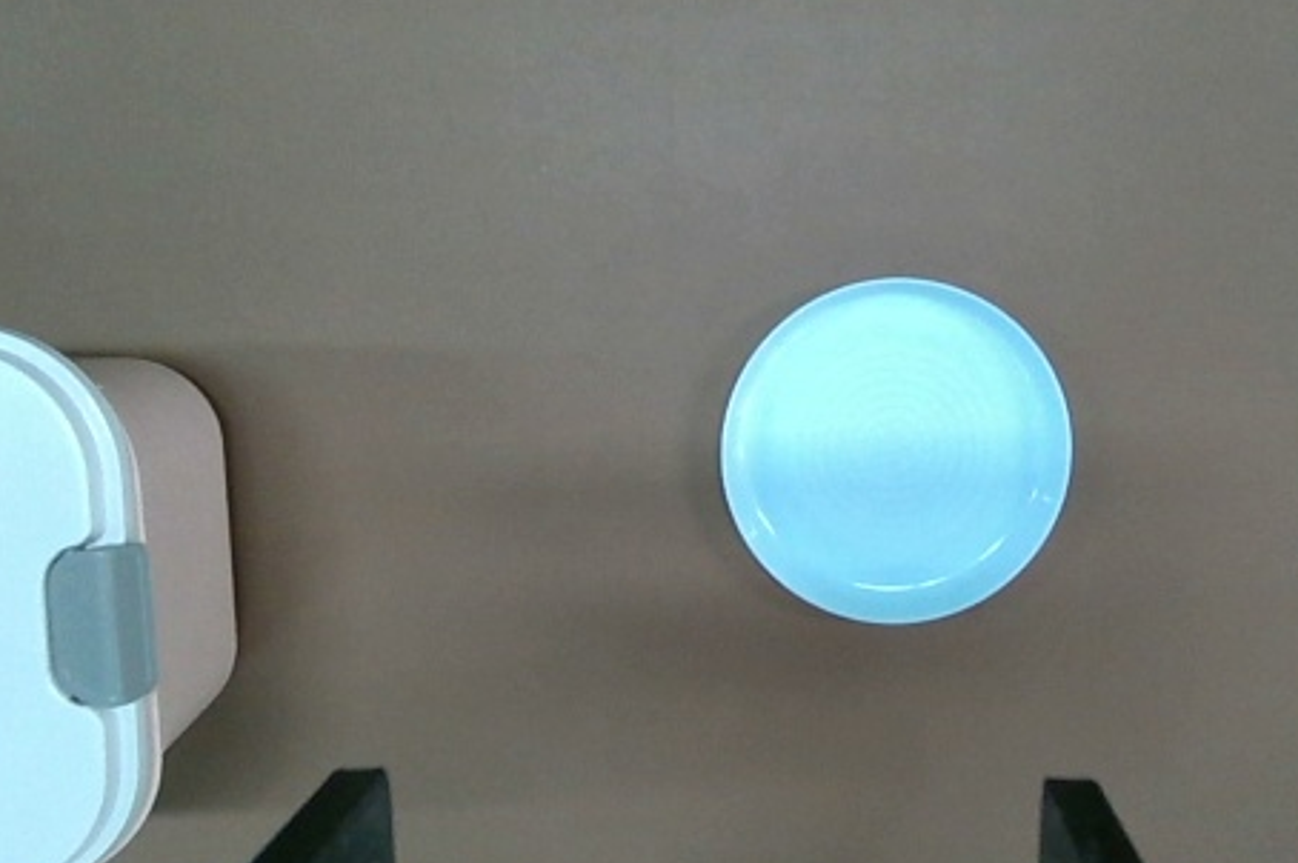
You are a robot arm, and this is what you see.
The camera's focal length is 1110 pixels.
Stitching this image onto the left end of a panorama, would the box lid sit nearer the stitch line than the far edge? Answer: no
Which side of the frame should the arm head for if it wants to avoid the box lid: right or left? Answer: right
